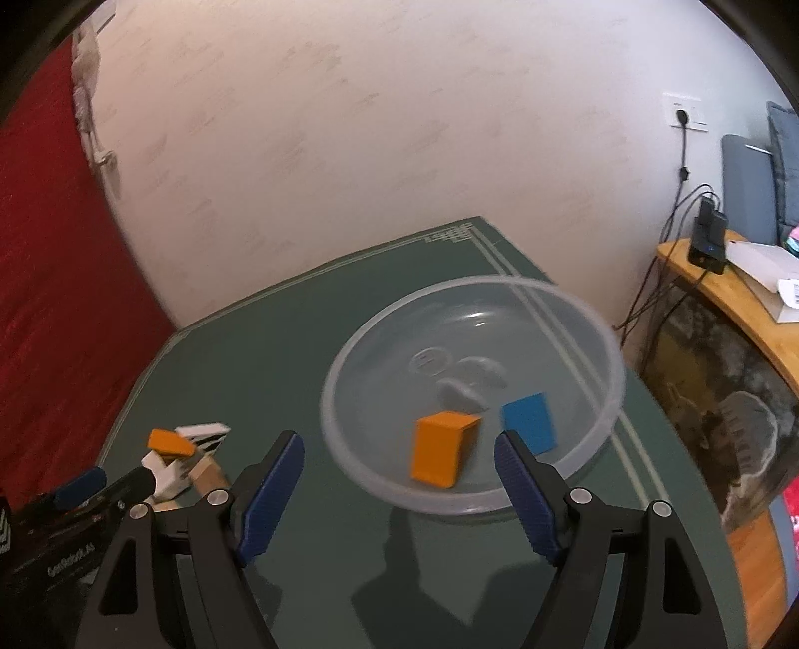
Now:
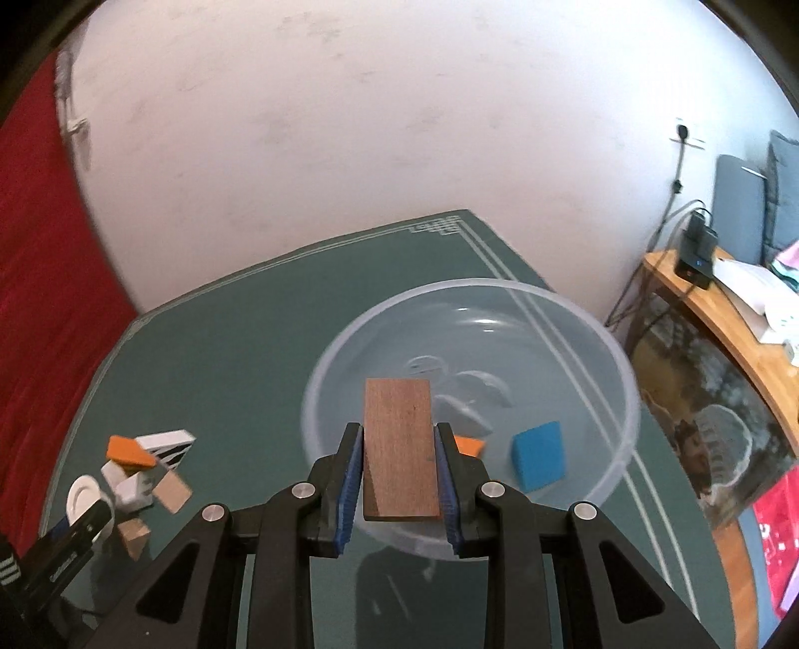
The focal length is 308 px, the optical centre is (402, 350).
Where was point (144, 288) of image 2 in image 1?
[180, 306]
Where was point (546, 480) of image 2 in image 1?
[539, 449]
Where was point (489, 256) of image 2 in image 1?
[496, 258]
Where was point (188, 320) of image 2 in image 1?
[223, 332]
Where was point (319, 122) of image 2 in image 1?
[332, 145]
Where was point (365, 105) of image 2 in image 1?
[371, 126]
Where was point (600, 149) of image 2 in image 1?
[600, 144]
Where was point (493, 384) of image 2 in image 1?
[491, 367]
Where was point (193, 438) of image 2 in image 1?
[228, 429]
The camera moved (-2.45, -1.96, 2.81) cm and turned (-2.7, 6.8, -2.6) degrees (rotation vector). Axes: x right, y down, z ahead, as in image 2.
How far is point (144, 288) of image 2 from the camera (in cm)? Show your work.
In image 1: (180, 306)
Lens distortion: too large to triangulate
Depth by eye ≈ 52.6 cm
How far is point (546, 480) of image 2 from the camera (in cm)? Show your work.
In image 1: (539, 449)
Lens distortion: too large to triangulate
Depth by eye ≈ 15.4 cm
